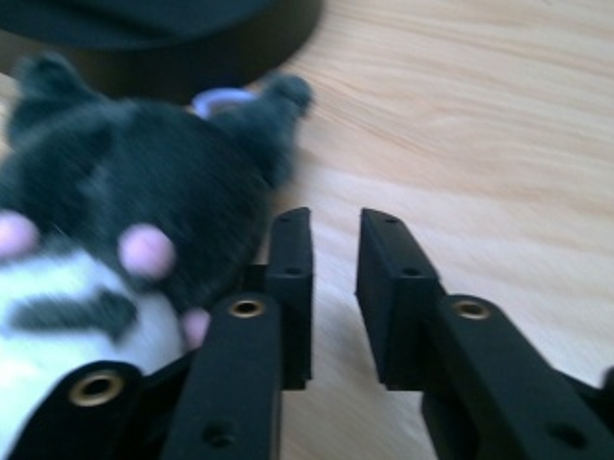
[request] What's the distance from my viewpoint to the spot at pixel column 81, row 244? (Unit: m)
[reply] 0.083
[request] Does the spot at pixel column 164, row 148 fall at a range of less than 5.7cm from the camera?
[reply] No.
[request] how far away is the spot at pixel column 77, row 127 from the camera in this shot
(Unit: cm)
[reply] 9.4
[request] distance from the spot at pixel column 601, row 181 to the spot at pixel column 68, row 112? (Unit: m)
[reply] 0.166
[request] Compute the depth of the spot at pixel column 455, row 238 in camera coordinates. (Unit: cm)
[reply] 13.3
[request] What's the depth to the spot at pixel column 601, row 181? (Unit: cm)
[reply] 14.3
